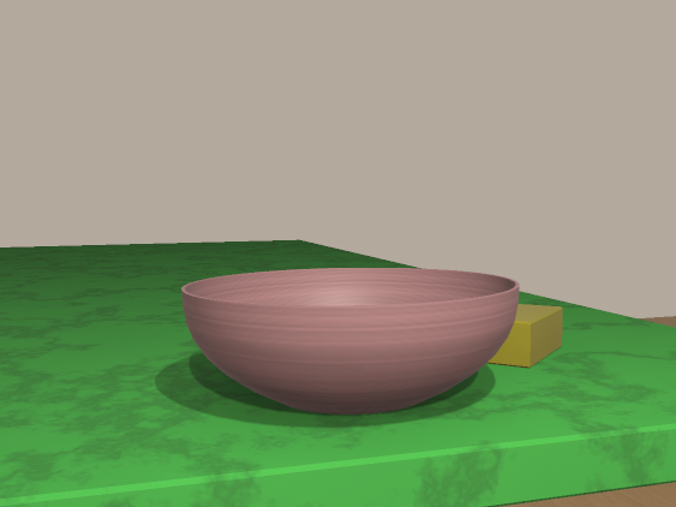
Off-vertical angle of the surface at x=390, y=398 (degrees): 54 deg
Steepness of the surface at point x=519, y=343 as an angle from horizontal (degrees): 90 deg
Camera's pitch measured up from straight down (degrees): 86 deg
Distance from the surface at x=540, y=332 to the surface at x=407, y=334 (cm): 19.1 cm
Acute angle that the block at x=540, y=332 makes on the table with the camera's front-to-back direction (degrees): 33 deg
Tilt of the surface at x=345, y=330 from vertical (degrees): 9 deg
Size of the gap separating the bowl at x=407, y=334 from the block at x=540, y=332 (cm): 2.2 cm
